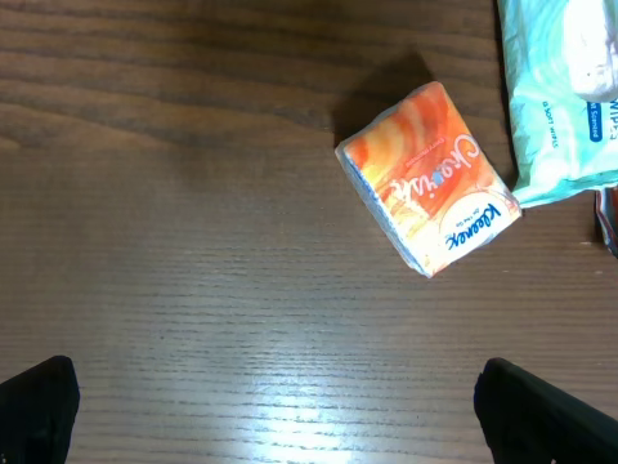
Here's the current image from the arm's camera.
Test item: indicate whether the teal wipes pack at (589, 143) is located left or right of the gripper. Answer in a sentence. For alignment with the teal wipes pack at (589, 143), the direction of travel is right.
Is 2.5 in more than the distance from the fingertips to the orange Kleenex pack at (440, 201)? Reply YES or NO. NO.
how far do the fingers have to go forward to get to the teal wipes pack at (589, 143)
Answer in a sentence. The axial distance from the jaws to the teal wipes pack at (589, 143) is 4.3 in.
